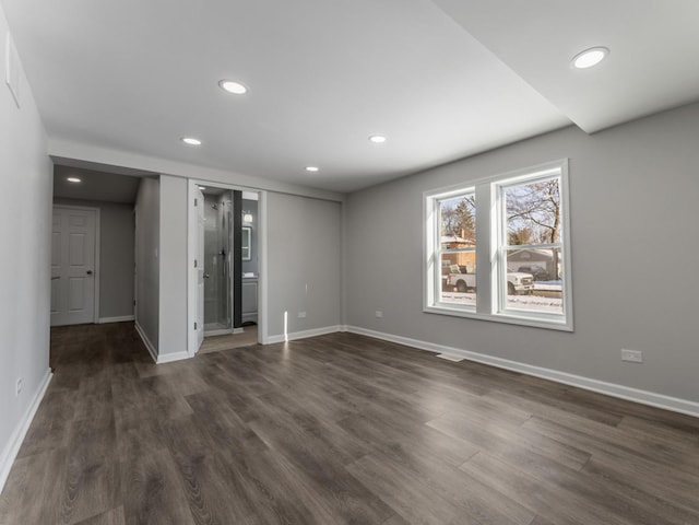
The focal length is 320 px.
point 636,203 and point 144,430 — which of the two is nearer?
point 144,430

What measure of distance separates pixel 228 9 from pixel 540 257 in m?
3.32

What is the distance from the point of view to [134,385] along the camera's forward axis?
3.03 m

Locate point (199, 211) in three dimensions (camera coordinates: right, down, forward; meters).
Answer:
(-2.03, -0.69, 4.32)

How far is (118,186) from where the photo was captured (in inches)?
215

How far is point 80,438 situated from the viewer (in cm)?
210

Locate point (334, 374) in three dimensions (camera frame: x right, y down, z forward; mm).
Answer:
(-152, 1156, 3307)

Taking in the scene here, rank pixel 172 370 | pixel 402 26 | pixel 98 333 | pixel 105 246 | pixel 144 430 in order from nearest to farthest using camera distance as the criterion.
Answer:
pixel 402 26, pixel 144 430, pixel 172 370, pixel 98 333, pixel 105 246

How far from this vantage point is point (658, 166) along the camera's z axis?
2.53 m

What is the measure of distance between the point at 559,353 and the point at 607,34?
8.39ft

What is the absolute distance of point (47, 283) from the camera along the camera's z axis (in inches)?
125

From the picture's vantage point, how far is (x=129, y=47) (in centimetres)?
186

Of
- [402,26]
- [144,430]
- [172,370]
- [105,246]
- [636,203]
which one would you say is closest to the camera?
[402,26]

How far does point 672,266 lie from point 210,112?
3.84 m

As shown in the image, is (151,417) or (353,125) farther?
(353,125)

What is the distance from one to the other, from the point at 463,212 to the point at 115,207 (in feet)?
22.8

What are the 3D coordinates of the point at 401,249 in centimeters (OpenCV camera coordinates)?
(75, -18, 462)

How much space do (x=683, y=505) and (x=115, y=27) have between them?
12.0 ft

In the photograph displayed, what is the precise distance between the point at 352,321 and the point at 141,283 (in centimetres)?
362

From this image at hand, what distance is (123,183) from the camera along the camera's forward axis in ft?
17.3

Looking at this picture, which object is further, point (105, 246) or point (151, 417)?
point (105, 246)

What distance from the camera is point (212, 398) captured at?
2721mm

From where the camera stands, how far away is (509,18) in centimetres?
153
